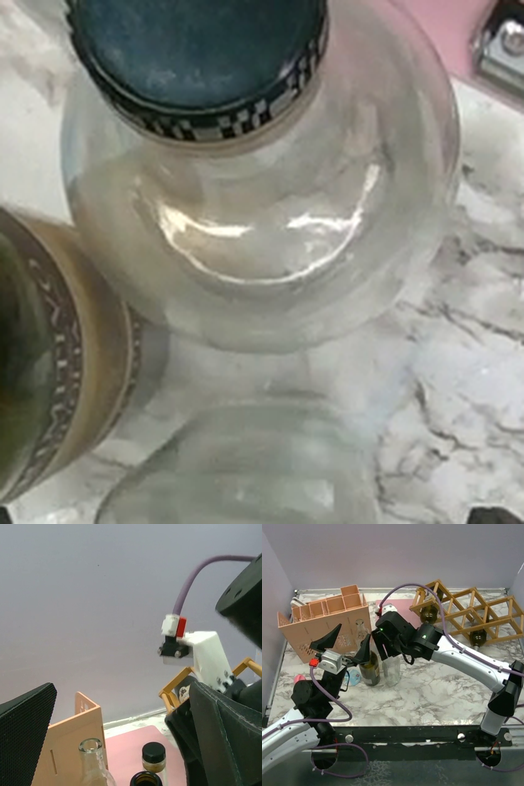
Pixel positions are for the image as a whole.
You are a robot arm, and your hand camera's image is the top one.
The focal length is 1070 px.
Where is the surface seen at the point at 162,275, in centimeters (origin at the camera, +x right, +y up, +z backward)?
(-2.1, -0.3, -22.4)

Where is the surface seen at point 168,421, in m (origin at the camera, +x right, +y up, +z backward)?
(-0.032, -0.056, -0.370)

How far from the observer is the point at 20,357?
0.192 metres

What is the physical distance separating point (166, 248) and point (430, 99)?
0.220ft

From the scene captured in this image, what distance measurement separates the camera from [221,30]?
0.384 ft

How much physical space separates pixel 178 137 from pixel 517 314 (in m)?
0.262

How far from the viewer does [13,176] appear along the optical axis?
0.376m

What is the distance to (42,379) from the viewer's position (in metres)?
0.199

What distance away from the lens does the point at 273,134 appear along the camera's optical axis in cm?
13.4

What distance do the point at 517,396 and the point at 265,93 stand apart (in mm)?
269

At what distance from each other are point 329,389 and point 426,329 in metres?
0.039

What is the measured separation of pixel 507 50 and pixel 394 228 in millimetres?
160

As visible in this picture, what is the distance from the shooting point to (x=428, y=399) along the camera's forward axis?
36.6 centimetres

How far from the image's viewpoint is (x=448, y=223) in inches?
14.47

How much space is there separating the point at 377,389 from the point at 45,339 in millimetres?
186

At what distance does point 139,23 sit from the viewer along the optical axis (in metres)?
0.117

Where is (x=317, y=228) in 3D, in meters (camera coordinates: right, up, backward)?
(0.011, 0.006, -0.205)

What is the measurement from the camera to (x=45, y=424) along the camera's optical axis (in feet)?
0.668
